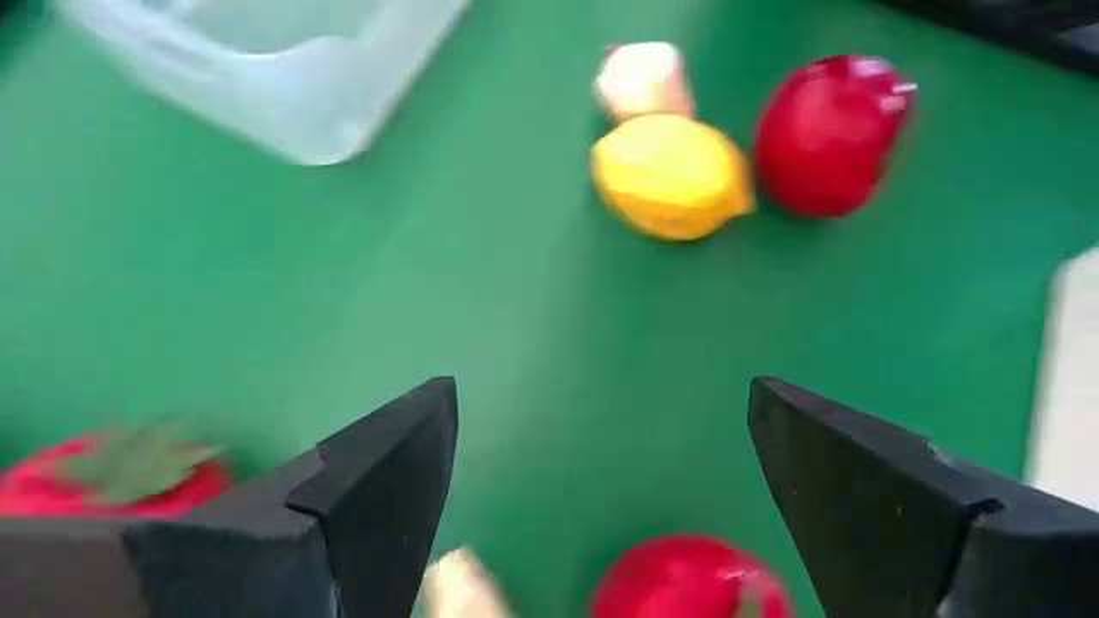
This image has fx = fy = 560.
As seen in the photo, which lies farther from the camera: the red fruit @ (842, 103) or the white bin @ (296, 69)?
the red fruit
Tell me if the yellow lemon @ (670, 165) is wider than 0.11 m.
no
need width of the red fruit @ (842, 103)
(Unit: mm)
approx. 54 mm
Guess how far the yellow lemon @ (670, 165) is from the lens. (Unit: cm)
approx. 23 cm
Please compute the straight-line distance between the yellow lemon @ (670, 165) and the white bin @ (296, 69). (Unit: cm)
approx. 15 cm
